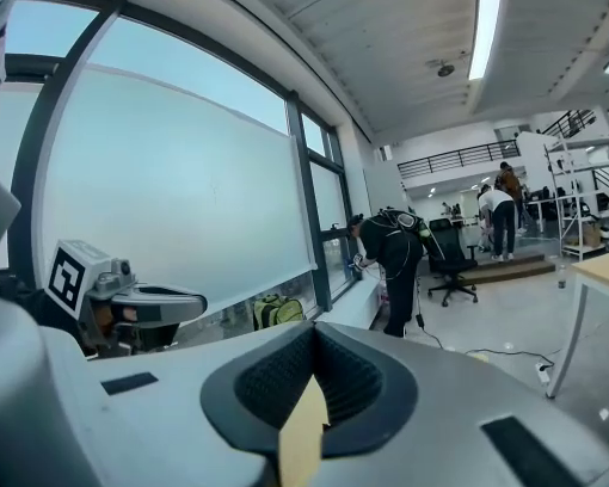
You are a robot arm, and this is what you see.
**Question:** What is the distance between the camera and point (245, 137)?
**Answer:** 3.7 ft

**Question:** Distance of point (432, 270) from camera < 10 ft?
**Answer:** Yes

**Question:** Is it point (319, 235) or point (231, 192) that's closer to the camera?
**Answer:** Point (231, 192)

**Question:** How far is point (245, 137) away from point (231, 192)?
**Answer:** 1.5 ft

